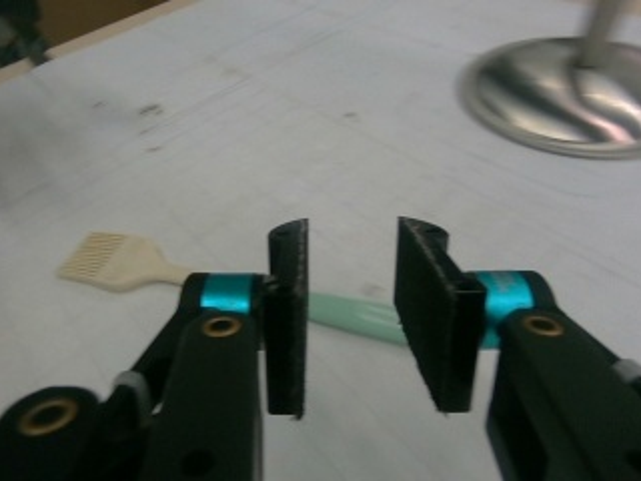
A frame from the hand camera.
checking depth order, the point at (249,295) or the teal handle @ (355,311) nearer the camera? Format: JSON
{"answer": "point at (249,295)"}
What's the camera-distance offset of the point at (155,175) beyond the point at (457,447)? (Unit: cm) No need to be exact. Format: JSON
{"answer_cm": 12}
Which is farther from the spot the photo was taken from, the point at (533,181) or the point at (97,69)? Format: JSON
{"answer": "point at (97,69)"}
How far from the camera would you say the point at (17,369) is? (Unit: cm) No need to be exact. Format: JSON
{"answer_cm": 19}
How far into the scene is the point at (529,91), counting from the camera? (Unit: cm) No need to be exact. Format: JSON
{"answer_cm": 28}
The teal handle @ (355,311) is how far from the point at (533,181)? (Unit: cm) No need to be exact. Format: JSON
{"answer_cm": 13}
